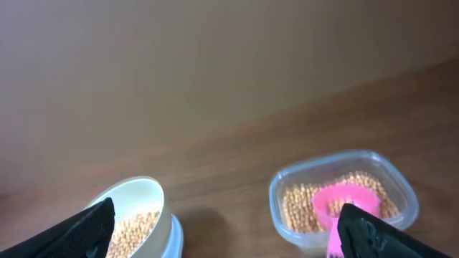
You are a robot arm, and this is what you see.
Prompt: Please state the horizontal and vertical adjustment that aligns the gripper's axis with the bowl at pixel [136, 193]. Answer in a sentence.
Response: Aligning the claw with the bowl at pixel [136, 193] in gripper coordinates takes 6.4 inches left and 8.1 inches down.

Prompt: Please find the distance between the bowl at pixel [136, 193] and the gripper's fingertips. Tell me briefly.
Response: Looks like 14.3 inches.

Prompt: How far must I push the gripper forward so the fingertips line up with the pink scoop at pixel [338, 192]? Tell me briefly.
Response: Approx. 7.2 inches.

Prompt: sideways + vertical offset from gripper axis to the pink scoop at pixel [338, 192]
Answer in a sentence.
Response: It's 6.0 inches right and 5.5 inches down in the gripper's frame.

